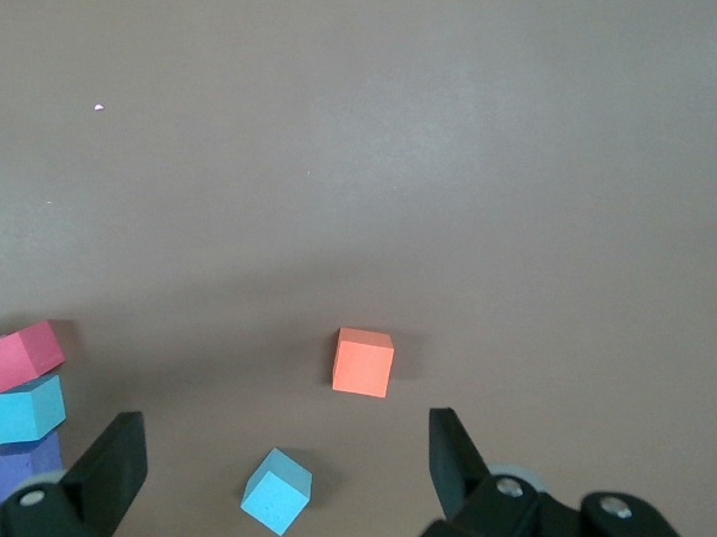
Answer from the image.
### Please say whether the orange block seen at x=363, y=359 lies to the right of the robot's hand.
Yes.

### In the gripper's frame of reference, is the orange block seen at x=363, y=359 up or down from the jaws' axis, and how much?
Down 12.1 cm.

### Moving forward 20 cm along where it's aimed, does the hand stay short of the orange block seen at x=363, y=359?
Yes.

